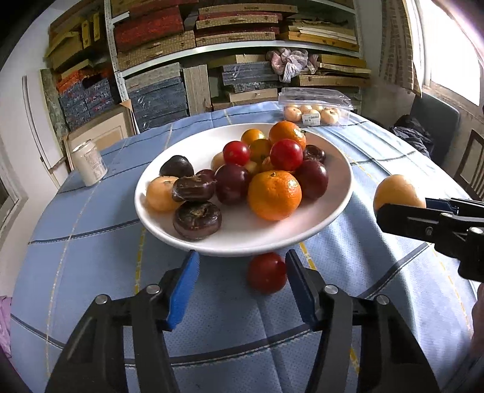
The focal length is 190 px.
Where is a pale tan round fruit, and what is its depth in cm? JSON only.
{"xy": [160, 201], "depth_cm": 17.5}
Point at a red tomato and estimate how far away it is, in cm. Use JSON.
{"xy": [286, 153], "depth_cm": 16.0}
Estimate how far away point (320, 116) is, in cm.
36.7
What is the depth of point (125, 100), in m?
0.94
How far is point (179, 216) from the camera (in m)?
0.15
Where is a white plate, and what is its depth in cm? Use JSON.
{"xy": [244, 234], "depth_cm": 16.7}
